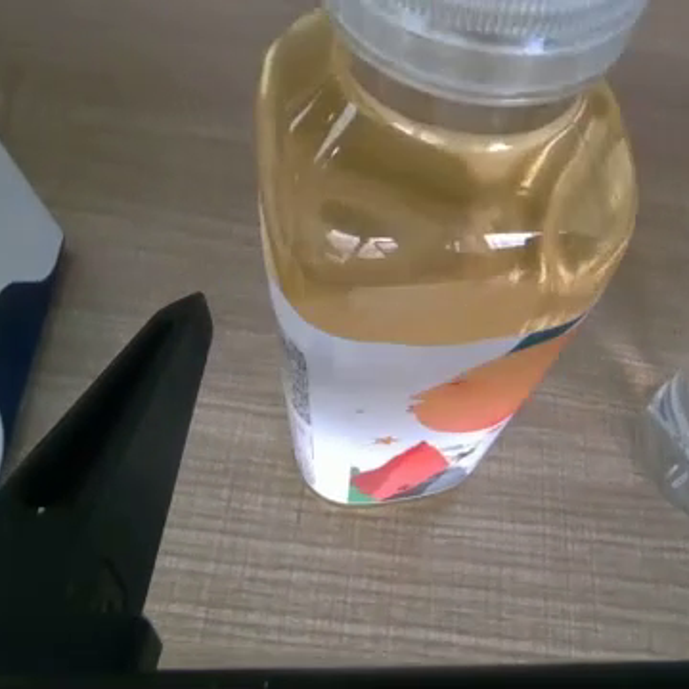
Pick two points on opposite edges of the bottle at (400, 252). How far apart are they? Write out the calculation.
Physical size ≈ 5.8 cm
Endpoints: (265, 252), (622, 252)
Apparent size = 622 - 265 = 357 px
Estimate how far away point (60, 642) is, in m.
0.061
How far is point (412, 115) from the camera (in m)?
0.080
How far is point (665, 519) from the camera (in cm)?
22.6
